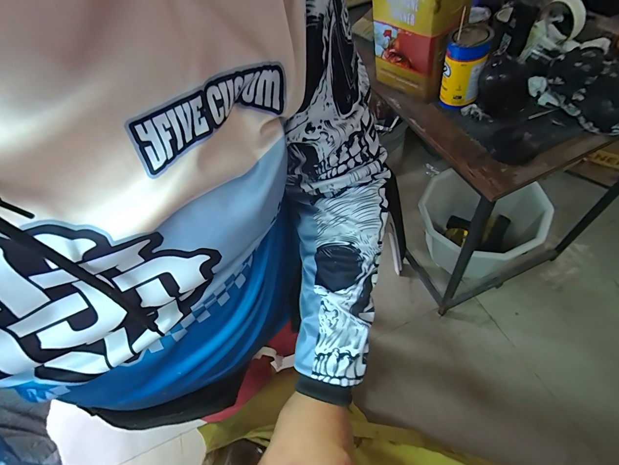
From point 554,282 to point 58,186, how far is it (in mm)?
1367

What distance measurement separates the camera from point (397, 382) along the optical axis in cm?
105.9

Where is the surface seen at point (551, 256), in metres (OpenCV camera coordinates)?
(0.906, 0.091, 1.139)

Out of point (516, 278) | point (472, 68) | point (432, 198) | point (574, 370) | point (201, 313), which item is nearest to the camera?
point (201, 313)

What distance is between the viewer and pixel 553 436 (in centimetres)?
82.2

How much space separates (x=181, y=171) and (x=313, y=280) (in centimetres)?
18.1

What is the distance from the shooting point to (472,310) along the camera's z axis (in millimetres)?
1102

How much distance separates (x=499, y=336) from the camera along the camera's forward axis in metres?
1.04

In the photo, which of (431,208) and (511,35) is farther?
(431,208)

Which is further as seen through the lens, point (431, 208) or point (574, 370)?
point (431, 208)

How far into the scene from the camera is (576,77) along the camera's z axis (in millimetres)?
534

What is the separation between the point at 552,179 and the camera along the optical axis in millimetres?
1239

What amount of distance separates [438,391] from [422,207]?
60.5 centimetres

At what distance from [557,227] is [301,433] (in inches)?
50.32

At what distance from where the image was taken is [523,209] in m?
1.01

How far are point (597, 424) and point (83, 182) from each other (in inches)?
53.07

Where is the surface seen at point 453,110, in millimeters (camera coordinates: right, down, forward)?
(292, -247, 618)

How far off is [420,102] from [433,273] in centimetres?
76.5

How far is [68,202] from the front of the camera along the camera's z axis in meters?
0.15

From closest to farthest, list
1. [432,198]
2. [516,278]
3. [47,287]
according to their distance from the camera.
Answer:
[47,287], [516,278], [432,198]

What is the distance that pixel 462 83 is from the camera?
22.73 inches

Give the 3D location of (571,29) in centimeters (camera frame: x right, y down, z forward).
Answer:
(55.0, -42.5, 63.8)

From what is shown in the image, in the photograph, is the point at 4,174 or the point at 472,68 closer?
the point at 4,174
